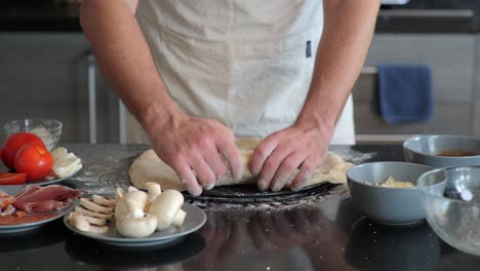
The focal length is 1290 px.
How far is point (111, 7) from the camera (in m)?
2.082
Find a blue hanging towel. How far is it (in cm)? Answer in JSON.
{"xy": [405, 93], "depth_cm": 311.2}
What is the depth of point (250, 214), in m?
1.786
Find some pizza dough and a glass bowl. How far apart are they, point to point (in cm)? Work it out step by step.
Pizza dough: pixel (246, 147), depth ≈ 207.6 cm
Glass bowl: pixel (38, 129), depth ≈ 205.0 cm
Gap in the image plane ≈ 33.3 cm
Depth gap = 207.6 - 205.0 = 2.6 cm
Total distance = sqrt(gap in the image plane^2 + depth gap^2) = sqrt(33.3^2 + 2.6^2) = 33.4 cm
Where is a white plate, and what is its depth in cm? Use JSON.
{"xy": [156, 236], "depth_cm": 163.5}
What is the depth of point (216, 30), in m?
2.253
